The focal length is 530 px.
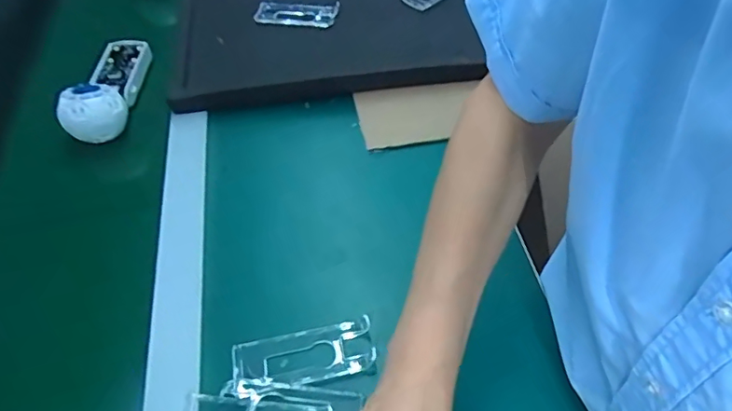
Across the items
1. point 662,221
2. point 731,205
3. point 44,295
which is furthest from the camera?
point 44,295

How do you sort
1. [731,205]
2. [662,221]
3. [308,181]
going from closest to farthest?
[731,205], [662,221], [308,181]

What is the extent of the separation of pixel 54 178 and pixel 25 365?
239 millimetres

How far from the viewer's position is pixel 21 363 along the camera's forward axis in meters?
0.689

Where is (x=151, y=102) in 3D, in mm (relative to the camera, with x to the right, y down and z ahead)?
(-260, -127, 684)

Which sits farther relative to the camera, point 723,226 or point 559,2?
point 559,2

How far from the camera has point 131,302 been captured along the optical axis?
731mm

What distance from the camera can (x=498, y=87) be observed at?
0.330m

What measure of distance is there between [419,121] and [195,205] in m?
0.275

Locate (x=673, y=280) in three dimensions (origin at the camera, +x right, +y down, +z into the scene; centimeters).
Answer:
(13.6, 3.3, 22.0)

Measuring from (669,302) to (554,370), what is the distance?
0.753ft

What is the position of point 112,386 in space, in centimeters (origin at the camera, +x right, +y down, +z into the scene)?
(-33.2, 23.9, 75.1)

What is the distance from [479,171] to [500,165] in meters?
0.015

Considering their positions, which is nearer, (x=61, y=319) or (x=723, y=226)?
(x=723, y=226)

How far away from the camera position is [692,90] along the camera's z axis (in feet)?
0.608

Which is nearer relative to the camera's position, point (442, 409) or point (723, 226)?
point (723, 226)

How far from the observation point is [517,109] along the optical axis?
0.324 m

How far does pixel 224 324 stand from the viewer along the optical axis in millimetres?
453

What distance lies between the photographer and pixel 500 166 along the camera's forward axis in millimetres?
332

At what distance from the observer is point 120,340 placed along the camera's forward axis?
2.441 feet

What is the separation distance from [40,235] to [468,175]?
513mm

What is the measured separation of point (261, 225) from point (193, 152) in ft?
0.588

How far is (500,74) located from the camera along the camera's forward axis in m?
0.324
